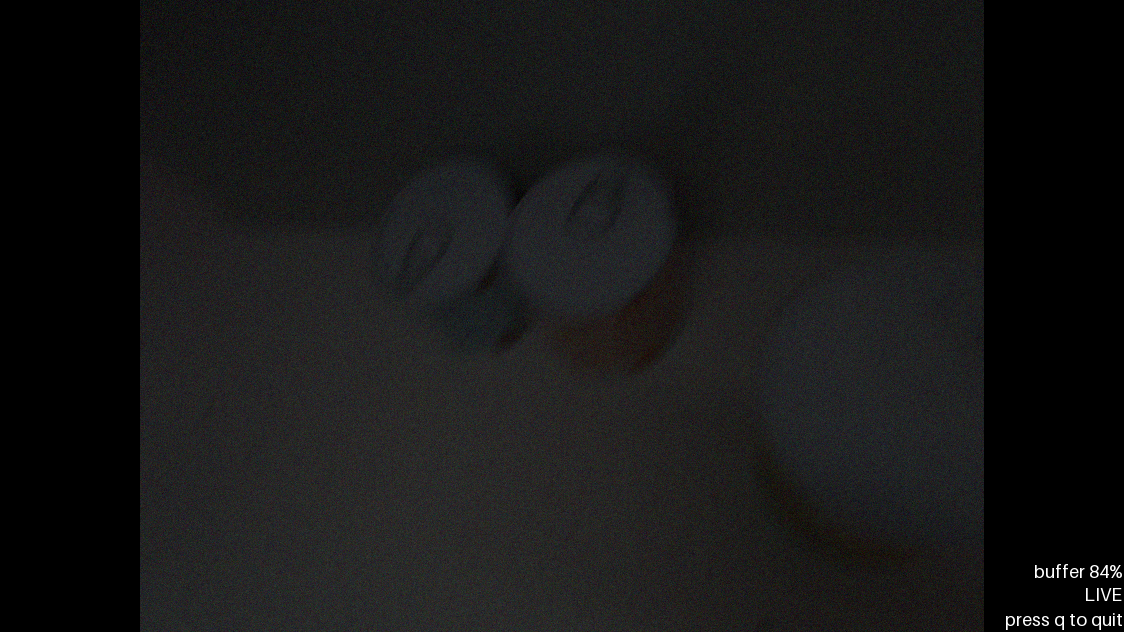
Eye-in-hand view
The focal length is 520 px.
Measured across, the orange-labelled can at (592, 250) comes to 3 in.
